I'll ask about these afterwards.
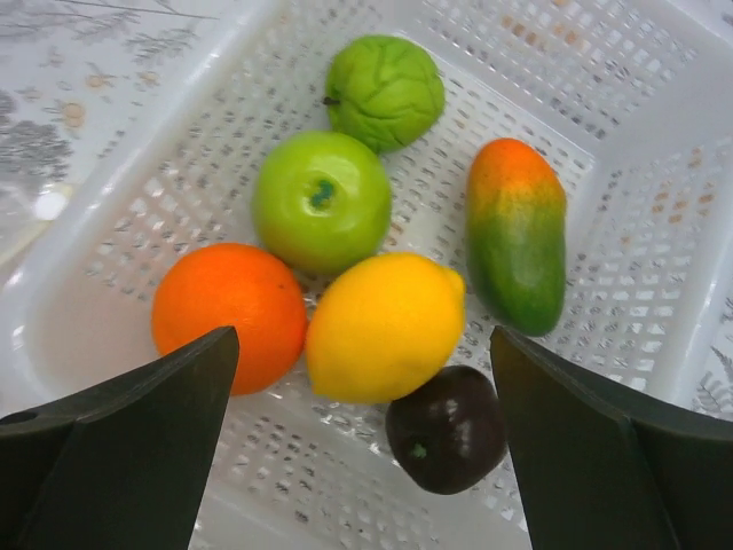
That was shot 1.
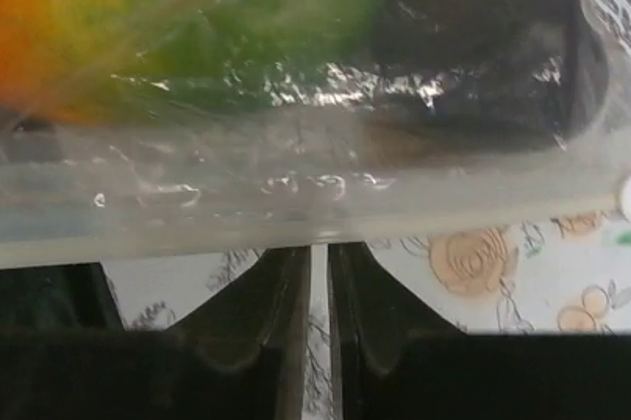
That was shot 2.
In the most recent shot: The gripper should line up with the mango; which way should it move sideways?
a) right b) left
b
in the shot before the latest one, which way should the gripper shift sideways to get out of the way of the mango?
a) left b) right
a
